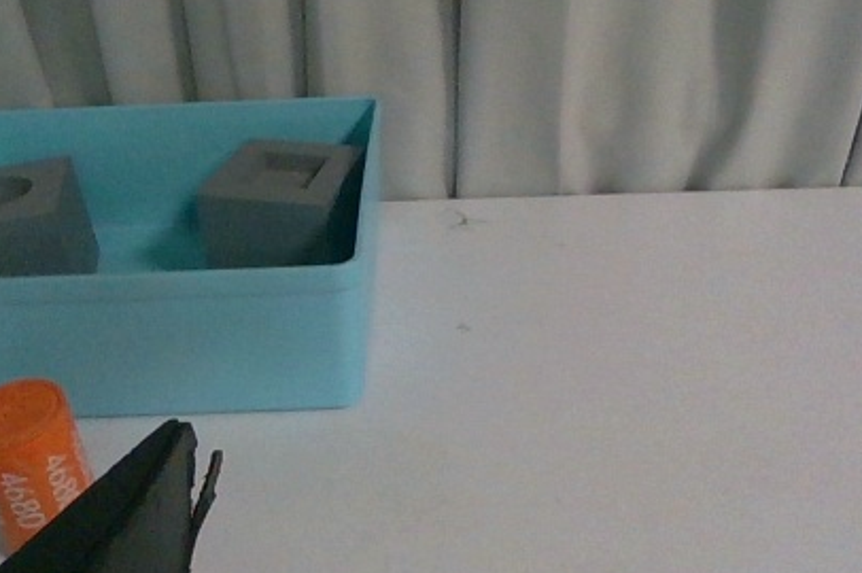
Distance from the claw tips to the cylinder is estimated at 33 centimetres.
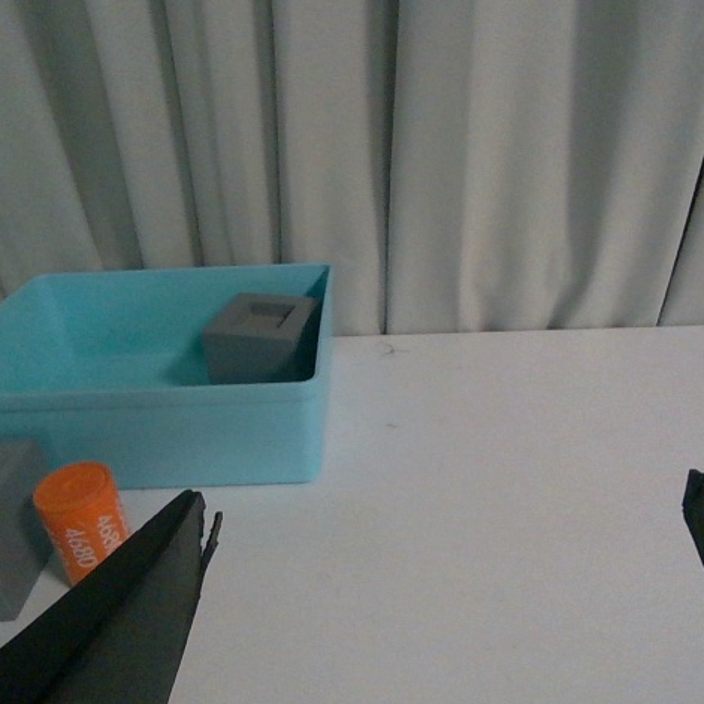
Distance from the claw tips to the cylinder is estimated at 33 centimetres.
